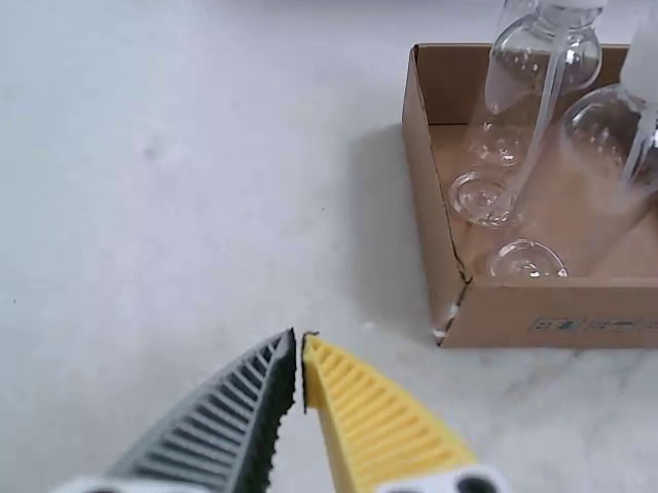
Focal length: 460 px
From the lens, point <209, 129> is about 11.2 inches away.
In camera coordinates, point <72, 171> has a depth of 10.4 inches.
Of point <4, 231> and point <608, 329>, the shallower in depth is point <608, 329>.
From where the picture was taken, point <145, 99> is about 11.9 inches away.
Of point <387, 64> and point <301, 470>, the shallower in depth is point <301, 470>.
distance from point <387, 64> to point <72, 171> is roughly 8.4 inches
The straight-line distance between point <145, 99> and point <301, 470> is 9.7 inches.
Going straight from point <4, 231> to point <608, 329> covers 11.3 inches.
